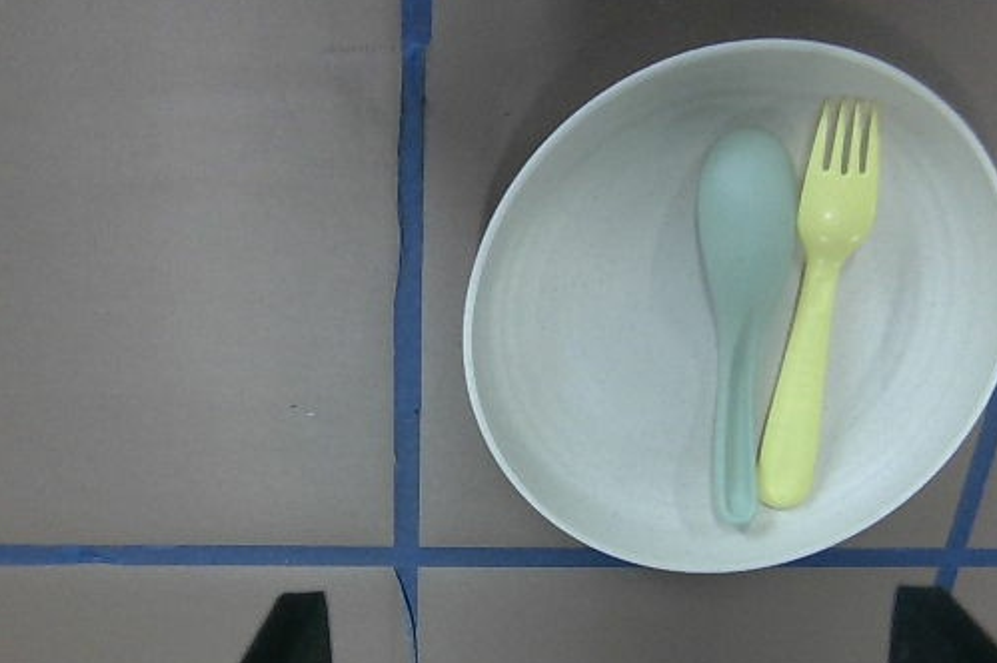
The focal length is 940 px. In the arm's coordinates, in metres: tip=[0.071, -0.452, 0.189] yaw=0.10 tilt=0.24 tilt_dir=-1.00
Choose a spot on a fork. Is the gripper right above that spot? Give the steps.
Fork: at (842, 172)
Spot straight below the gripper: (523, 272)
Error right in the image ≈ 0.107 m
Error up in the image ≈ 0.034 m
Image right, in the arm's axes = (cos(yaw), sin(yaw)) = (cos(0.10), sin(0.10)) = (0.995, 0.100)
Image up, in the arm's axes = (-sin(yaw), cos(yaw)) = (-0.100, 0.995)
Move = error right × image right + error up × image up = 0.107 × (0.995, 0.100) + 0.034 × (-0.100, 0.995) = (0.103, 0.045) m
Target = tip + move = (0.071, -0.452) + (0.103, 0.045) = (0.174, -0.407) m
Length of the move = √(0.103² + 0.045²) = 0.112 m
Lined up (within 0.02 m)? 0.112 ≥ 0.02, so no
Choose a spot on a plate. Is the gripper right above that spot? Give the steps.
Plate: at (590, 352)
Spot straight below the gripper: (523, 272)
Error right in the image ≈ 0.025 m
Error up in the image ≈ -0.034 m
Image right, in the arm's axes = (cos(yaw), sin(yaw)) = (cos(0.10), sin(0.10)) = (0.995, 0.100)
Image up, in the arm's axes = (-sin(yaw), cos(yaw)) = (-0.100, 0.995)
Move = error right × image right + error up × image up = 0.025 × (0.995, 0.100) + (-0.034) × (-0.100, 0.995) = (0.028, -0.031) m
Target = tip + move = (0.071, -0.452) + (0.028, -0.031) = (0.099, -0.483) m
Length of the move = √(0.028² + (-0.031)²) = 0.042 m
Lined up (within 0.02 m)? 0.042 ≥ 0.02, so no
